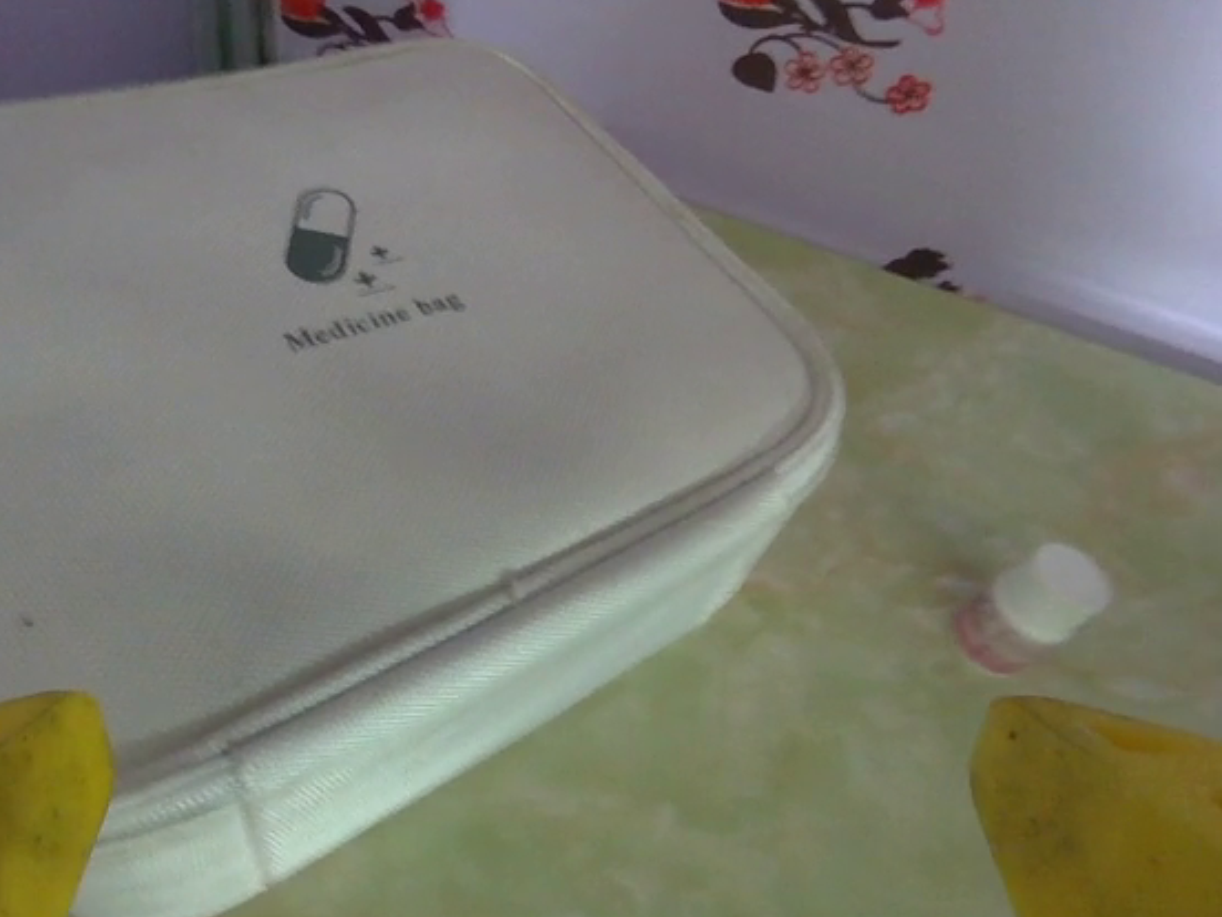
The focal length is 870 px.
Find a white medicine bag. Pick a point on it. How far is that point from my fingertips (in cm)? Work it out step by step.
Where the fingertips would meet: pixel (539, 685), depth: about 9.5 cm
White medicine bag: pixel (264, 437), depth: about 20.7 cm
Ahead = object depth - fingertip depth = 20.7 - 9.5 = 11.2 cm
Right of the fingertips: about -6.4 cm
Down from the fingertips: about -2.4 cm
Total distance = sqrt(ahead^2 + right^2 + down^2) = sqrt(11.2^2 + (-6.4)^2 + (-2.4)^2) = 13.1 cm
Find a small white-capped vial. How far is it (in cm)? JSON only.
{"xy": [1032, 601], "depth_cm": 28.7}
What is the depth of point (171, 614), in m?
0.177
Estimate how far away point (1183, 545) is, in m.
0.374
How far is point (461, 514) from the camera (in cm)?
20.4
